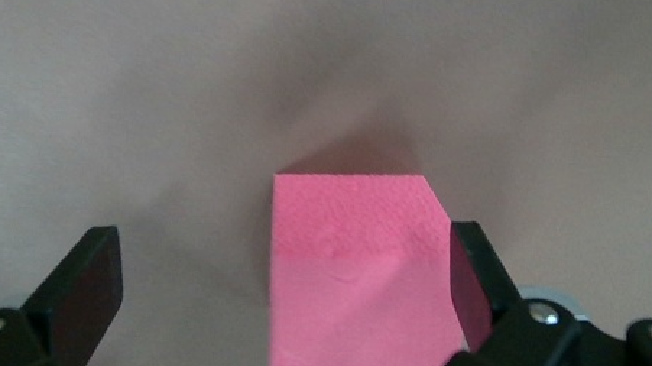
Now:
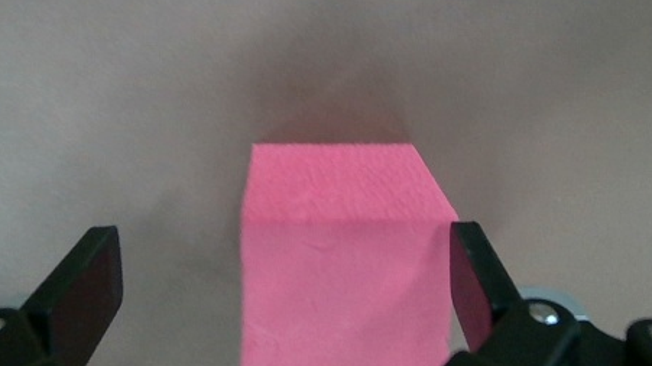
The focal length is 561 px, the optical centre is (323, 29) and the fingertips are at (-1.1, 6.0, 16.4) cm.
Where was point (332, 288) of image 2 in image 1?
[354, 317]
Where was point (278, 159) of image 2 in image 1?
[300, 190]
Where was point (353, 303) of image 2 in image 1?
[373, 330]
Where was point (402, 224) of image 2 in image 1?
[419, 259]
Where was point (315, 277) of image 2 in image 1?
[339, 306]
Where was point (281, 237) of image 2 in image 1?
[307, 270]
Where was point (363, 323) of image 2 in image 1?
[382, 349]
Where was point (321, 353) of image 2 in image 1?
out of view
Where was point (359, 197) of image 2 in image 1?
[378, 231]
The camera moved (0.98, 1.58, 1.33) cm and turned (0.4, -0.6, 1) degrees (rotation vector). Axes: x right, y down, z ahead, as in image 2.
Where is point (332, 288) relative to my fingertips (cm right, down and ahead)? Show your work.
Same point in image 1: (354, 317)
Lens distortion: small
With the camera's turn undone = (354, 317) rotated by (-0.4, 0.6, -1) degrees = (365, 322)
Shift in y = 322 - 288 = 34 px
Pixels from centre = 322 - 29 = 293 px
Depth = (focal length · move down - pixels from centre · move ahead) / shift = (561 · 1.58 - 293 · 1.33) / 34 = (886.38 - 389.69) / 34 = 496.69 / 34 = 14.6 cm
Right of the camera = (x - centre x) · depth / focal length = (332 - 323) · 14.6 / 561 = 0.2 cm
Down from the camera = (y - centre y) · depth / focal length = (288 - 29) · 14.6 / 561 = 6.7 cm
Offset = (right, down, depth) - fingertips = (0.2, 6.7, 14.6) - (-1.1, 6.0, 16.4) = (1.3, 0.7, -1.8) cm
Between the fingers? yes
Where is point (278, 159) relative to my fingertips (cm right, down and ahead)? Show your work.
Same point in image 1: (300, 190)
Lens distortion: small
With the camera's turn undone = (300, 190) rotated by (-0.4, 0.6, -1) degrees = (309, 195)
Shift in y = 195 - 159 = 36 px
Pixels from centre = 195 - 29 = 166 px
Depth = (focal length · move down - pixels from centre · move ahead) / shift = (561 · 1.58 - 166 · 1.33) / 36 = (886.38 - 220.78) / 36 = 665.6 / 36 = 18.5 cm
Right of the camera = (x - centre x) · depth / focal length = (278 - 323) · 18.5 / 561 = -1.5 cm
Down from the camera = (y - centre y) · depth / focal length = (159 - 29) · 18.5 / 561 = 4.3 cm
Offset = (right, down, depth) - fingertips = (-1.5, 4.3, 18.5) - (-1.1, 6.0, 16.4) = (-0.4, -1.7, 2.1) cm
Between the fingers? no
